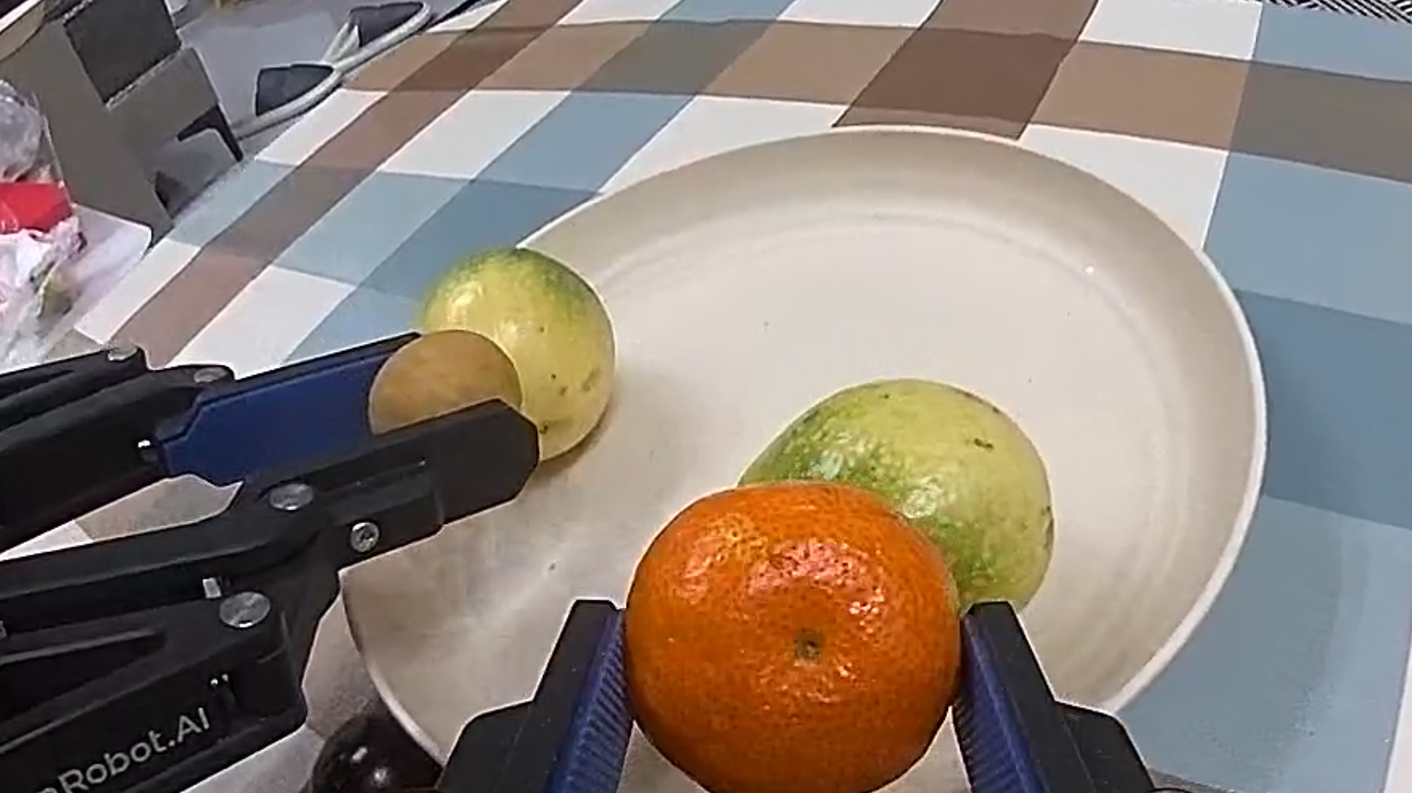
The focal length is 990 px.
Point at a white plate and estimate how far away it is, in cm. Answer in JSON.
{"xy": [775, 274], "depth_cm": 26.2}
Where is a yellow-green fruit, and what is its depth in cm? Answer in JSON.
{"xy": [516, 296], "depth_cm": 20.7}
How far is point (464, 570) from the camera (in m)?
0.21
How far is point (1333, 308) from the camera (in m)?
0.22
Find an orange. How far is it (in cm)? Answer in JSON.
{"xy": [792, 623], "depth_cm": 10.5}
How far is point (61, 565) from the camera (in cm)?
10.8
